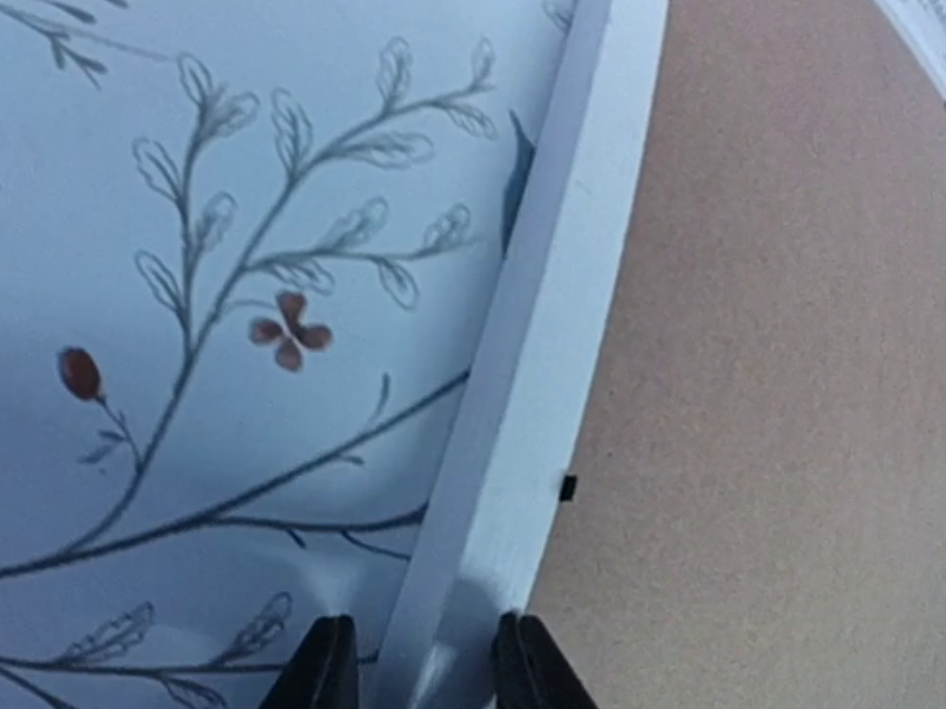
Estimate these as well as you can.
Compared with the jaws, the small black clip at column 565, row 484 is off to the right.
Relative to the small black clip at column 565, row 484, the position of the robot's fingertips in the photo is lower.
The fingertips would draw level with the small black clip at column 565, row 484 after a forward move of 1.2 in.
